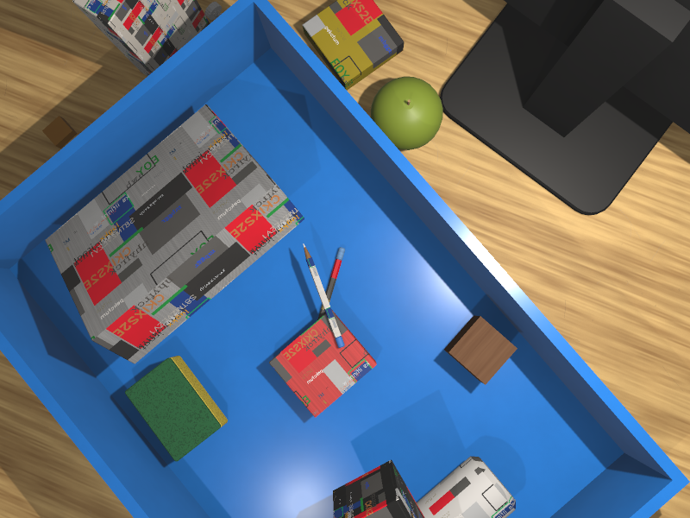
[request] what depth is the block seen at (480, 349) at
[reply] approximately 69.6 cm
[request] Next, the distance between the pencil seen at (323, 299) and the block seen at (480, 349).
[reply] approximately 16.6 cm
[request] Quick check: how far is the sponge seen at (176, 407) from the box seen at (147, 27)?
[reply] approximately 37.3 cm
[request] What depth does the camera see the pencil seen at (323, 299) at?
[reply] approximately 71.4 cm
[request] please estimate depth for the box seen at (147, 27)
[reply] approximately 65.5 cm
